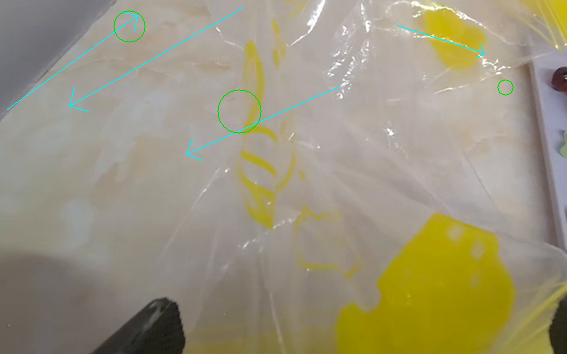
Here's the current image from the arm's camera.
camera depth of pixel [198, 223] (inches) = 7.7
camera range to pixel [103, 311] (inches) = 7.2
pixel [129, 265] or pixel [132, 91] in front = pixel [129, 265]
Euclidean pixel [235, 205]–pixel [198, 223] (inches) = 0.7
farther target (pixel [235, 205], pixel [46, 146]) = pixel [46, 146]
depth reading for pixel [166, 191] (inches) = 8.2
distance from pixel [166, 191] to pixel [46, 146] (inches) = 2.9
